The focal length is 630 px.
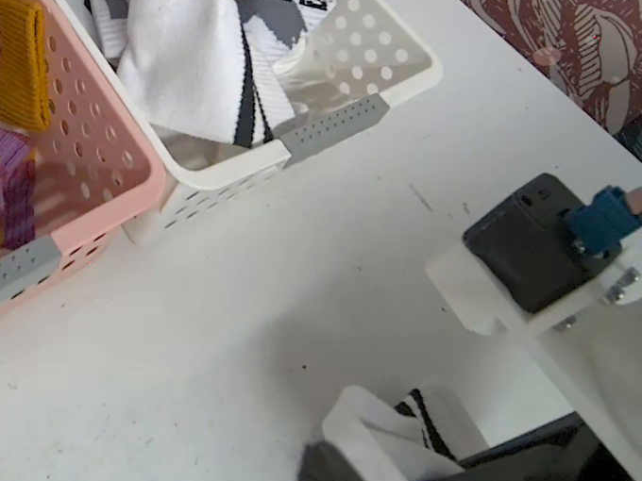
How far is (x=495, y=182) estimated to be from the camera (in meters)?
0.526

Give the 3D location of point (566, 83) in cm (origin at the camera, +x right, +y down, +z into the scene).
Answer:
(21.8, -14.7, 70.8)

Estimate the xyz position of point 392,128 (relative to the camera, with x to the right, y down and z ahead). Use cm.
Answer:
(4.6, -7.8, 50.4)

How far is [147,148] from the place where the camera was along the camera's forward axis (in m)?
0.282

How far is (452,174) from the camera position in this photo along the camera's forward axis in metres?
0.509

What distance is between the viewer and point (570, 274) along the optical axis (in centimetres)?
23.8

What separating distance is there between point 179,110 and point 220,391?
0.439 feet

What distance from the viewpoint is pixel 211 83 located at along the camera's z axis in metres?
0.311

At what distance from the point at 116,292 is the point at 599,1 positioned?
525 mm

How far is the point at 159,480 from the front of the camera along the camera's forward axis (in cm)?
30.5

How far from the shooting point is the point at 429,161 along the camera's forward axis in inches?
19.83

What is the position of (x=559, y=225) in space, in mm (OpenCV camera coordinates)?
(70, -7, 244)

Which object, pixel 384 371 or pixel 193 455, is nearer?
pixel 193 455

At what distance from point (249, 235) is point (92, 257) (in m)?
0.104

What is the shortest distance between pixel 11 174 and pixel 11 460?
12.8 centimetres

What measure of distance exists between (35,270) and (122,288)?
108 mm

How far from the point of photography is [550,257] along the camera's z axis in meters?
0.240

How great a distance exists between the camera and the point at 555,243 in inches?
9.45

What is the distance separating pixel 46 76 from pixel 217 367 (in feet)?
0.551
